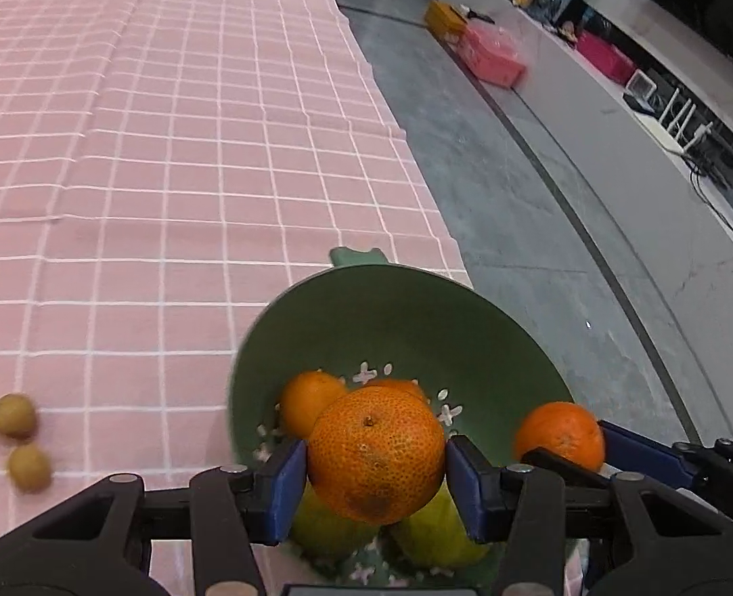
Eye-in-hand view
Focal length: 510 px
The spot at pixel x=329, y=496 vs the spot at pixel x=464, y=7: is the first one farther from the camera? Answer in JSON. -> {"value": false}
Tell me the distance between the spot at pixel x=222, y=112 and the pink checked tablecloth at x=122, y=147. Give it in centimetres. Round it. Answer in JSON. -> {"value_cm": 11}
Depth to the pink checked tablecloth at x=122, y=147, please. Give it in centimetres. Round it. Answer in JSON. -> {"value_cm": 39}
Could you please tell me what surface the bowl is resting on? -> A pink checked tablecloth.
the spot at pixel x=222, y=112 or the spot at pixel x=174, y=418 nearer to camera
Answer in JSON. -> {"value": "spot at pixel x=174, y=418"}
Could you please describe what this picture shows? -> A gripper holds an orange fruit above a green bowl containing more fruit, with a pink checked cloth beneath and a grey floor beyond.
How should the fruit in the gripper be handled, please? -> Hold it gently but securely, so that it isn't squashed or dropped.
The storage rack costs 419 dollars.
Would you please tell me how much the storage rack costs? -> The storage rack costs 419 dollars.
